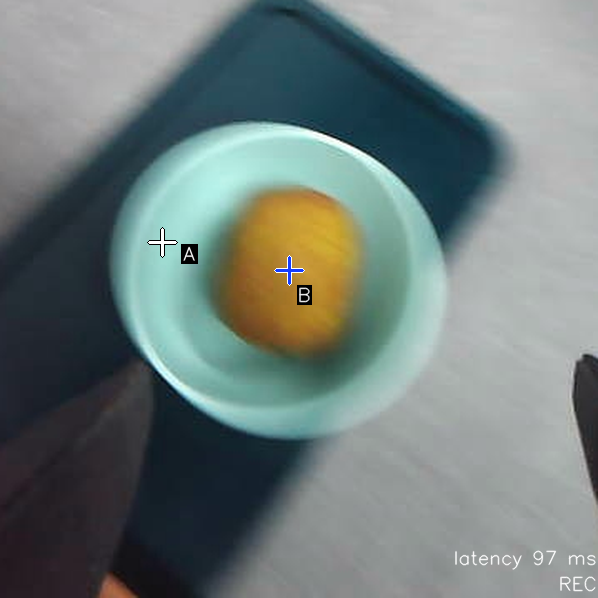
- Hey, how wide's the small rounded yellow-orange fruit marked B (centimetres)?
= 6.0
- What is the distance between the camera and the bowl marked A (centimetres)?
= 31.2
